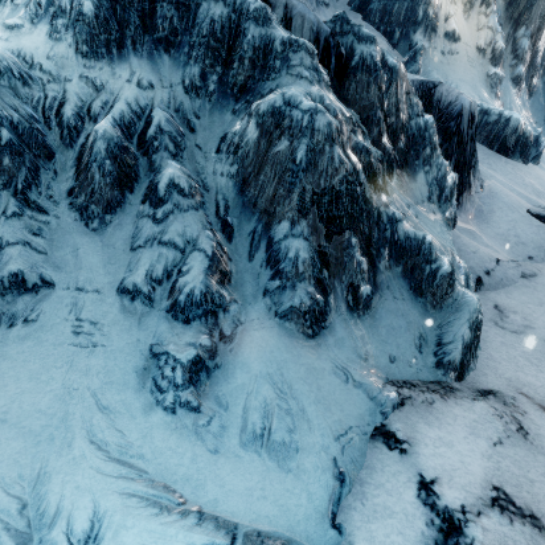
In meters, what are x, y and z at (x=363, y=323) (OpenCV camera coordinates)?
(1.24, 0.67, 5.62)

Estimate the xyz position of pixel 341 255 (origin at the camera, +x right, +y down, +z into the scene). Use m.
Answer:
(0.94, -0.23, 5.55)

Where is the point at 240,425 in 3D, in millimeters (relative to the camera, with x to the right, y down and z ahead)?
(-280, 1444, 4191)

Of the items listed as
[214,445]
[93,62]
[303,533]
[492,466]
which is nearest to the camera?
[303,533]

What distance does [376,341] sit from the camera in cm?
553

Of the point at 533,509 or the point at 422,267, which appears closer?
the point at 533,509

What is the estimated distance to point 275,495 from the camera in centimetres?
386

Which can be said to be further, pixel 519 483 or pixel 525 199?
pixel 525 199

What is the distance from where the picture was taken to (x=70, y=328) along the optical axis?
428 centimetres

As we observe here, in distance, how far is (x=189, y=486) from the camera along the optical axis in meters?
3.67

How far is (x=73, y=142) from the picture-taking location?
16.9 feet

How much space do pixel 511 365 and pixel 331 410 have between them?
335cm

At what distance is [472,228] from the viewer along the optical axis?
9.81 metres

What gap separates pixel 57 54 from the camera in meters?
5.55

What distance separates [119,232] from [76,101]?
1.80m

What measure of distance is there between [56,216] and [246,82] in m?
3.09

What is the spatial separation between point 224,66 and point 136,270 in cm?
333

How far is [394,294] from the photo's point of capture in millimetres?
5911

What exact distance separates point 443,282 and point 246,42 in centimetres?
445

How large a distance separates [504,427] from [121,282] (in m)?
4.64

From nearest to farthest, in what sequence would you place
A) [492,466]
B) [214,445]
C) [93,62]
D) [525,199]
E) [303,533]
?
[303,533]
[214,445]
[492,466]
[93,62]
[525,199]

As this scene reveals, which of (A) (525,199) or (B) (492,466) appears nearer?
(B) (492,466)

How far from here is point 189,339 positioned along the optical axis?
437 cm
